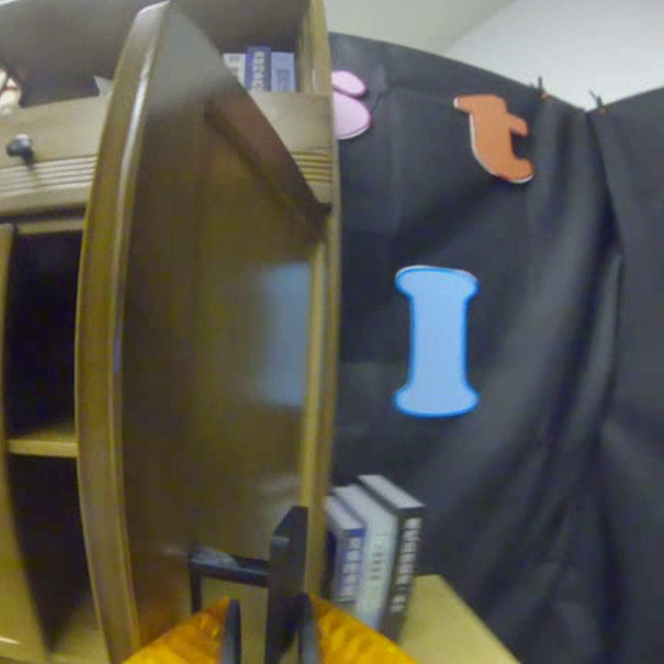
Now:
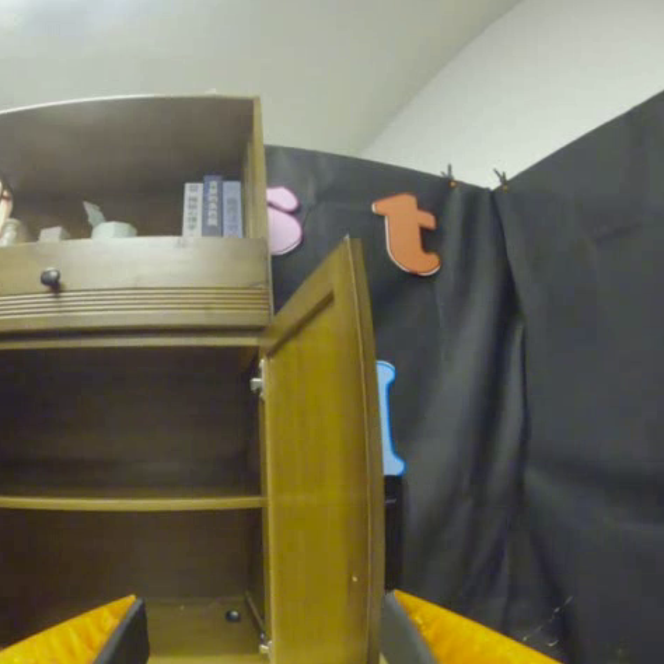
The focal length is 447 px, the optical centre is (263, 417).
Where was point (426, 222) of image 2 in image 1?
[517, 126]
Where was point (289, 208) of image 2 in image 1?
[355, 92]
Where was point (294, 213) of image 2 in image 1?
[362, 98]
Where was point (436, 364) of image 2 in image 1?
[523, 285]
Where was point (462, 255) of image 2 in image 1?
[558, 169]
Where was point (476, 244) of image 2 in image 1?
[573, 162]
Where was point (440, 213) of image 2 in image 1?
[533, 121]
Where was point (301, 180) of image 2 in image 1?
[369, 66]
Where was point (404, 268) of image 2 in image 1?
[490, 170]
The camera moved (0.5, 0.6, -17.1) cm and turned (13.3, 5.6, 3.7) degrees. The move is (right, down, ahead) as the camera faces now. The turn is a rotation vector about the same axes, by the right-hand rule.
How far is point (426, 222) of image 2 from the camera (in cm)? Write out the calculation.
In image 1: (517, 126)
Lens distortion: too large to triangulate
Depth by eye ≈ 103.7 cm
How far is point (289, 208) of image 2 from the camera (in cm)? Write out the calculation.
In image 1: (355, 92)
Lens distortion: too large to triangulate
Depth by eye ≈ 99.0 cm
